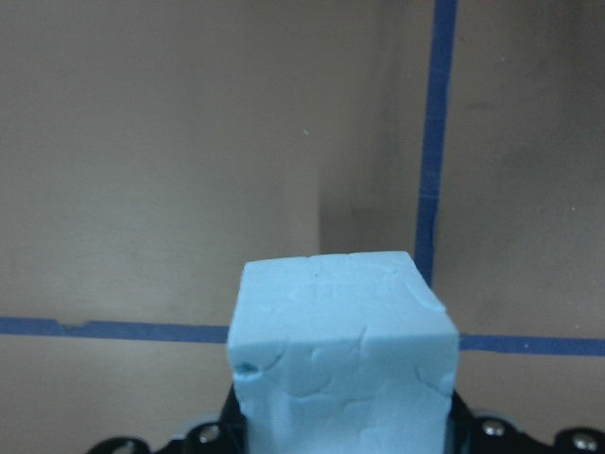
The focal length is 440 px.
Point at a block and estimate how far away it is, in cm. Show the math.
Location: (343, 340)
Opposite edges: (228, 352), (457, 352)
Apparent span = 457 - 228 = 229 px
Physical span ≈ 5.8 cm
Depth = focal length * physical span / apparent span = 440 * 5.8 / 229 = 11.1 cm
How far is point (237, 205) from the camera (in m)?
0.217
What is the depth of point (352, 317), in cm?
12.0
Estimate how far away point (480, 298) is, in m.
0.227
